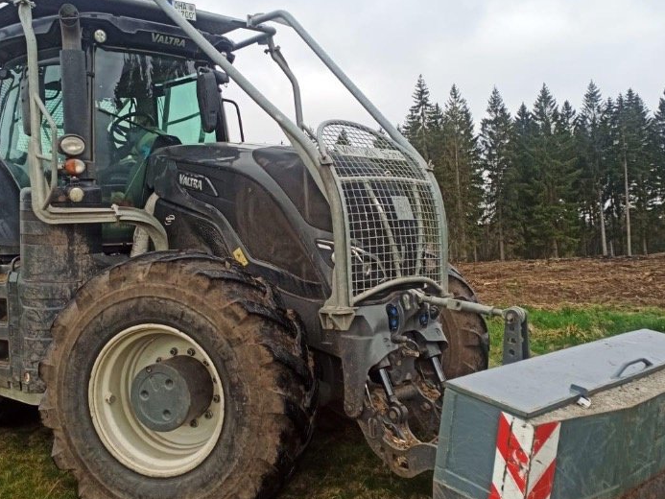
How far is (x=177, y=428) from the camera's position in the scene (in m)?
3.49

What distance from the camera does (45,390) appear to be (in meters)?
3.71

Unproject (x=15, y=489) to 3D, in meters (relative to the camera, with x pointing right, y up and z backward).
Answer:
(-1.65, -1.25, -3.76)

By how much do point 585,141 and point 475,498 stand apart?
5120 centimetres

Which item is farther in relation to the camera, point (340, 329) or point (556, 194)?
point (556, 194)

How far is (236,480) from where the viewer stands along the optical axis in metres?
3.21

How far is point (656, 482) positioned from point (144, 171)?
321 cm

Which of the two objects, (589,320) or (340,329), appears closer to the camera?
(340,329)

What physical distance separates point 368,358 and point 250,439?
26.0 inches

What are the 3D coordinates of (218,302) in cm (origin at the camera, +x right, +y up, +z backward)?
(-51, -24, -325)

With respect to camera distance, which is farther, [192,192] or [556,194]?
[556,194]

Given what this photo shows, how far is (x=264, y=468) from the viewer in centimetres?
316

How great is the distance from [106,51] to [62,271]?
1.39 metres

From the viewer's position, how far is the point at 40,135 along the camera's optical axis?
163 inches

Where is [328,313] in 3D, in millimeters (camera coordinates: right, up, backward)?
(-20, -297, -3464)

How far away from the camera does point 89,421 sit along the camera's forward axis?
11.7ft

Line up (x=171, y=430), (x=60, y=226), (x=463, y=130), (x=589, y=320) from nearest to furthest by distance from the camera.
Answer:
(x=171, y=430)
(x=60, y=226)
(x=589, y=320)
(x=463, y=130)

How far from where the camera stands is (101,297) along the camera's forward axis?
11.6ft

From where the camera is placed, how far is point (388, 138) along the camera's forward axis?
14.1 ft

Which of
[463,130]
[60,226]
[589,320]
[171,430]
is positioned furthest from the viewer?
[463,130]

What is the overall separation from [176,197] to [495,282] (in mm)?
15705

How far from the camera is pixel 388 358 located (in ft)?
11.6

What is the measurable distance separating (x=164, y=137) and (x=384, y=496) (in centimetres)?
257
